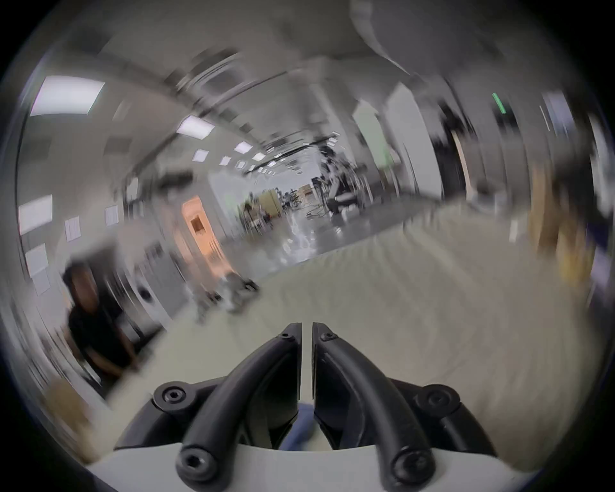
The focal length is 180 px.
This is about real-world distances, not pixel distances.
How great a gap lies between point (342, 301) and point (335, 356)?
0.548 meters

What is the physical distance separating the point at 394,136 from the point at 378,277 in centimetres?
370.9

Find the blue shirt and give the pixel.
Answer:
(300, 428)

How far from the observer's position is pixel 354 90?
4371 millimetres

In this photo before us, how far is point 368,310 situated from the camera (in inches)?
20.08

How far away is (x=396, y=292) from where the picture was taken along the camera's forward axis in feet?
1.749

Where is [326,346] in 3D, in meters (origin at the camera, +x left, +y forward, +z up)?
(-0.009, 0.080, -0.048)

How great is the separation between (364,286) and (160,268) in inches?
97.36

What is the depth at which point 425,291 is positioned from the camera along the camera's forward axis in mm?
480

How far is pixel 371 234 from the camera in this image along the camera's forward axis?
2.403 m

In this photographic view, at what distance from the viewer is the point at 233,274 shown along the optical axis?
31.89 inches

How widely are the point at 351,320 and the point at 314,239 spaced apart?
2.580m

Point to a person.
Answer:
[90, 315]

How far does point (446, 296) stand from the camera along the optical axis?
0.422 meters

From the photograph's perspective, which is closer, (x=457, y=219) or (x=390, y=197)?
(x=457, y=219)

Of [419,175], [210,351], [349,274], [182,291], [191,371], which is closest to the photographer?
[191,371]

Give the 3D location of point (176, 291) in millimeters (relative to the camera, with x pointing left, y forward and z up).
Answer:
(1801, 2040, -617)

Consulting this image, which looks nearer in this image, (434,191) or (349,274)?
(349,274)

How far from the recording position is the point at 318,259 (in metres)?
0.969
